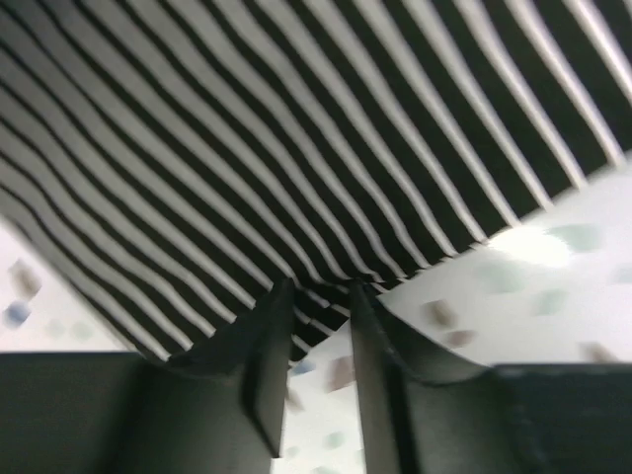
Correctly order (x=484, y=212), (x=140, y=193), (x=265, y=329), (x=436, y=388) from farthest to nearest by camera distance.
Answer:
(x=140, y=193), (x=484, y=212), (x=265, y=329), (x=436, y=388)

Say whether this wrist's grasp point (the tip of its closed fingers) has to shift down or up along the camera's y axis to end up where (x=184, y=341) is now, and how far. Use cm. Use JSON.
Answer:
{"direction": "down", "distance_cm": 2.9}

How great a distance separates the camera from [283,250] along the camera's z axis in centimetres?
15.3

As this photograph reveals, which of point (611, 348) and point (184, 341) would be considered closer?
point (611, 348)

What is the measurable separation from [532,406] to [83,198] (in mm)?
182

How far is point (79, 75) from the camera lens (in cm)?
14.4

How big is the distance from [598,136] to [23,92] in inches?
8.15

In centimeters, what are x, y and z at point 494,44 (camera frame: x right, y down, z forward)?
(5.0, -5.8, 11.3)

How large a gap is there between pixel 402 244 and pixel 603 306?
0.246 ft

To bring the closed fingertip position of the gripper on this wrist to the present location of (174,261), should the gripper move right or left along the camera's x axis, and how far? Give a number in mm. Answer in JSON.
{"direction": "left", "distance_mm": 63}

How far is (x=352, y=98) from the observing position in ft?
0.414

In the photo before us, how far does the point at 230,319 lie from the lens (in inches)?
6.74

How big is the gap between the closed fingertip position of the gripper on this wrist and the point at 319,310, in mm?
14

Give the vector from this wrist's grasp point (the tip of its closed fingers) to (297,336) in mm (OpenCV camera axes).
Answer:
(-10, 22, 17)

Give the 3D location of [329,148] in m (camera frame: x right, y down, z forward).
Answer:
(0.002, -0.033, 0.134)

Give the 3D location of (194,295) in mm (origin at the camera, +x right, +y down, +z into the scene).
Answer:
(-57, 23, 171)

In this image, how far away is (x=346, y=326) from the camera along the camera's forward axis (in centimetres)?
16.3

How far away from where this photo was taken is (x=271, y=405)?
0.283 feet

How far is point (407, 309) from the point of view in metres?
0.154

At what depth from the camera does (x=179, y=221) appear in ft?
0.519

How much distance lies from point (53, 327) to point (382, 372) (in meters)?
0.203

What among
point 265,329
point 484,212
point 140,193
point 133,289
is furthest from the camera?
point 133,289

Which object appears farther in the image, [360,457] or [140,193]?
[360,457]

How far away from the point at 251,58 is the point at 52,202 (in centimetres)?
11.2

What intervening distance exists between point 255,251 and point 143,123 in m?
0.064

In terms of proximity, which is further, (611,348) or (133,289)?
(133,289)

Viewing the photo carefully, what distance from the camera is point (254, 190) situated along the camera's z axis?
0.479 feet
